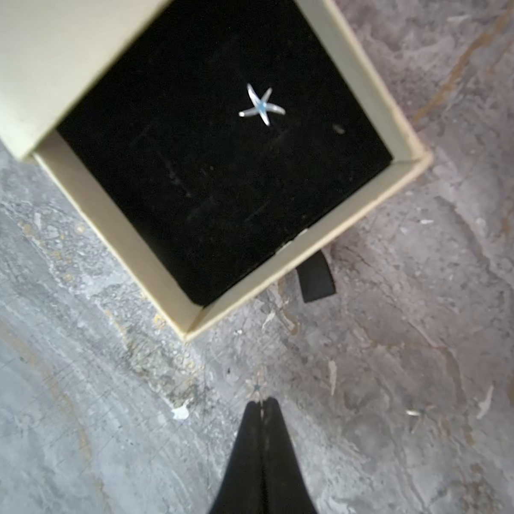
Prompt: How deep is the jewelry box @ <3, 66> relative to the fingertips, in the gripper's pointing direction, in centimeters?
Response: around 1.4 centimetres

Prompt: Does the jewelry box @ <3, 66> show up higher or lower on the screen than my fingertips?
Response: higher

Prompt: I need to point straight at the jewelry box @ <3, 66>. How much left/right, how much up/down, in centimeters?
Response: 6.1 centimetres left; 9.4 centimetres up

